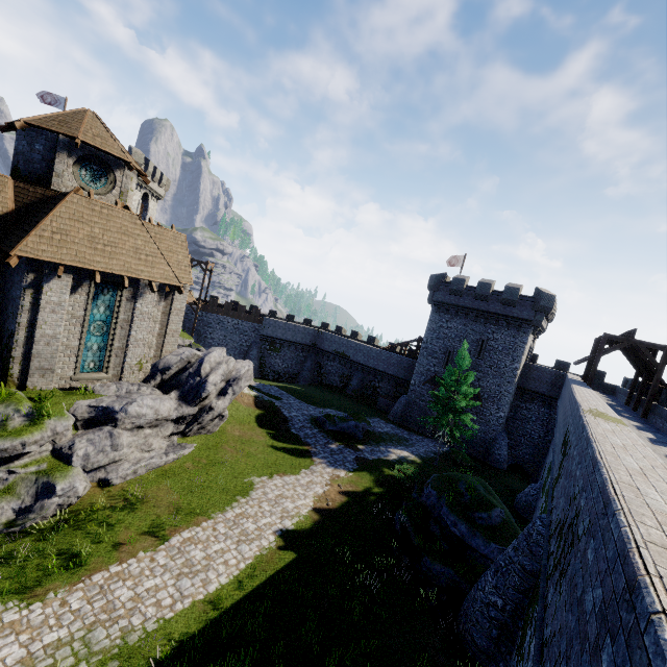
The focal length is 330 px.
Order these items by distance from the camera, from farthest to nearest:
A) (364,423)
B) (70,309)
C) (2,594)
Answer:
(364,423), (70,309), (2,594)

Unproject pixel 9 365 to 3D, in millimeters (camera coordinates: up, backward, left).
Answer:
(-1355, -14219, 13797)

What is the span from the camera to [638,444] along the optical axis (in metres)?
6.18

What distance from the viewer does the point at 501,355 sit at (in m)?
32.7

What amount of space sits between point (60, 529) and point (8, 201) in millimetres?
14738

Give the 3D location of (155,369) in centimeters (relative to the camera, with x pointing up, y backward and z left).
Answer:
(-208, -1927, 1026)

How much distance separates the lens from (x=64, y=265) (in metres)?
14.5

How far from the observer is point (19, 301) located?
550 inches

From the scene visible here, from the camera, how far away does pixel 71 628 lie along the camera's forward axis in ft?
32.4

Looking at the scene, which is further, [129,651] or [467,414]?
[467,414]

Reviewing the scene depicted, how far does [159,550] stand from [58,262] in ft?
41.5

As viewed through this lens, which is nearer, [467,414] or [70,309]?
[70,309]

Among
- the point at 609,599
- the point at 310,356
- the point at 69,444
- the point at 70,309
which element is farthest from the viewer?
the point at 310,356

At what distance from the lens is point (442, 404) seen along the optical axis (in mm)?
27375

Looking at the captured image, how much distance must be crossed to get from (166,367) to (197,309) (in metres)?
28.2

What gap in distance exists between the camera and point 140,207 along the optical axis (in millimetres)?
46188

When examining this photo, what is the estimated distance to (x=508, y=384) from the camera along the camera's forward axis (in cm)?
3222

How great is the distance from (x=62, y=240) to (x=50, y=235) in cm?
42

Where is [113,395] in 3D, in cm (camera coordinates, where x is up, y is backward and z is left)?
(-309, -1662, 1099)

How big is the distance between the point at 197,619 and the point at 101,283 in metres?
14.7

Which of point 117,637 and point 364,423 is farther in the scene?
point 364,423

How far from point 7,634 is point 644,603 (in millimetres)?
14888

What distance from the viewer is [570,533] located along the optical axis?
15.8 ft
